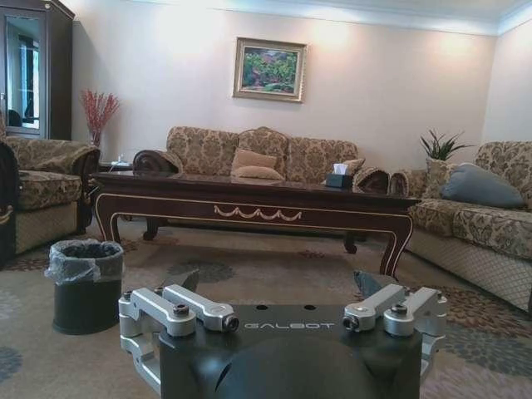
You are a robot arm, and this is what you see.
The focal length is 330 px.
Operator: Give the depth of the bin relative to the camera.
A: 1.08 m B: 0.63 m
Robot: A
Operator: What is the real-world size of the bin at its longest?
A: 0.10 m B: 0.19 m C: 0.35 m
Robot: C
